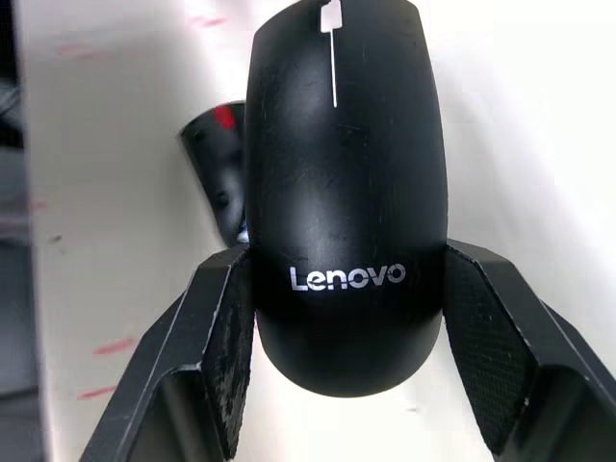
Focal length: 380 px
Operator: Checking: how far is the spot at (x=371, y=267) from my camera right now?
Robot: Depth: 3.2 in.
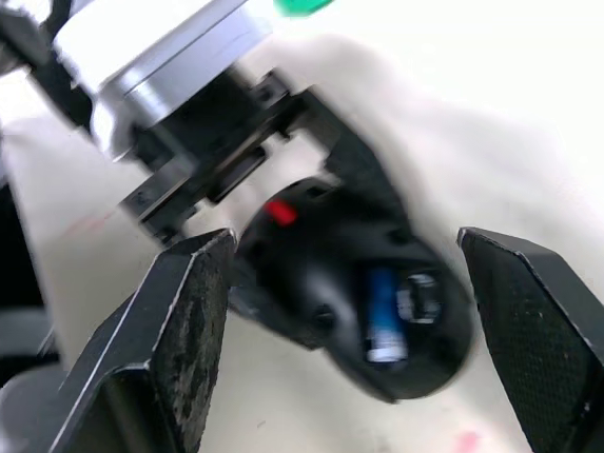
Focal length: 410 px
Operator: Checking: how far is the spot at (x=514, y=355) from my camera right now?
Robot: Depth: 3.0 in.
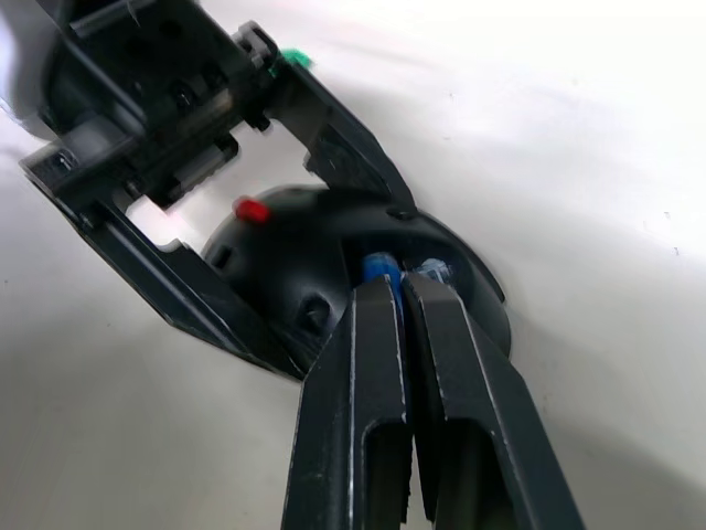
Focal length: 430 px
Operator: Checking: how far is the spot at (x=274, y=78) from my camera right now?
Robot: Depth: 5.9 in.
